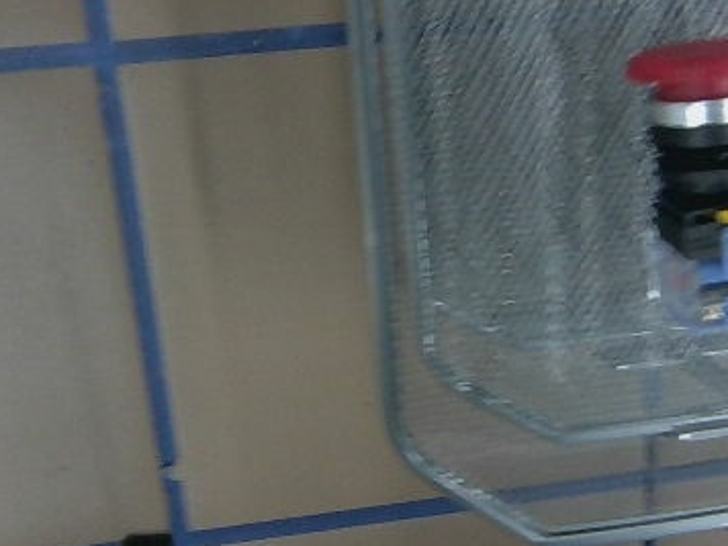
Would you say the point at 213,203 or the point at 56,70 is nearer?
the point at 56,70

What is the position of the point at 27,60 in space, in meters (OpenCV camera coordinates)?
(-0.142, -0.090, 0.399)

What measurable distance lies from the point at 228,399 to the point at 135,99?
5.87 inches

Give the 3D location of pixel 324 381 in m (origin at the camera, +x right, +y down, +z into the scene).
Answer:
(-0.019, 0.052, 0.464)

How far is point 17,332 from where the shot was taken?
440mm

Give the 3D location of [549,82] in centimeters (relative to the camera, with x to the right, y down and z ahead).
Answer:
(7.8, -8.0, 39.7)

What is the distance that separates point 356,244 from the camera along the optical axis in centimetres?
44.2

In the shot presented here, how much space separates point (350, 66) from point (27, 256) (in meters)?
0.167

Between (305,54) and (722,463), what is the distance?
1.000ft

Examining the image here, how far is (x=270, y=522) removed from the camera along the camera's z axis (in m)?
0.488

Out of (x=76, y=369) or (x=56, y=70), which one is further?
(x=76, y=369)

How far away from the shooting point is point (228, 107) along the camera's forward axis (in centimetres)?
41.5

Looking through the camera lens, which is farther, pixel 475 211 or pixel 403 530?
pixel 403 530

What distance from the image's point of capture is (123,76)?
0.406 meters

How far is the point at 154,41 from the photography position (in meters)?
0.402

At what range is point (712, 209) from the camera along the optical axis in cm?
33.4

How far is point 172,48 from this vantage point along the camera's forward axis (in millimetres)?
403

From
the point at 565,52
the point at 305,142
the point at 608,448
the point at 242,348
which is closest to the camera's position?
the point at 565,52

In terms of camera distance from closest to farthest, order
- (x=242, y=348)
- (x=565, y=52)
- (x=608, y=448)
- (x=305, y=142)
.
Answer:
(x=565, y=52) → (x=305, y=142) → (x=242, y=348) → (x=608, y=448)

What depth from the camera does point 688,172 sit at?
34.0 centimetres

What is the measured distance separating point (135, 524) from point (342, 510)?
10.2 centimetres

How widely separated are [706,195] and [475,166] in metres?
0.113

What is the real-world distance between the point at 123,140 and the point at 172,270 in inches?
2.51
